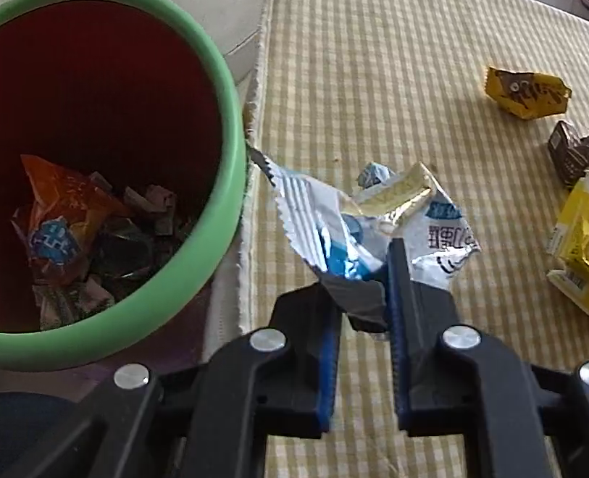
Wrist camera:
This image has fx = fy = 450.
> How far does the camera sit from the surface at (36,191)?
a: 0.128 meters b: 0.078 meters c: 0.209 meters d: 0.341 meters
d: 0.341 meters
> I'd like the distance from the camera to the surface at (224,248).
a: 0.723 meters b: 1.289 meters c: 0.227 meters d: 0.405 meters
c: 0.227 meters
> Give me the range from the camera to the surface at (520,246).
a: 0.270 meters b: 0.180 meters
a: 0.270 meters
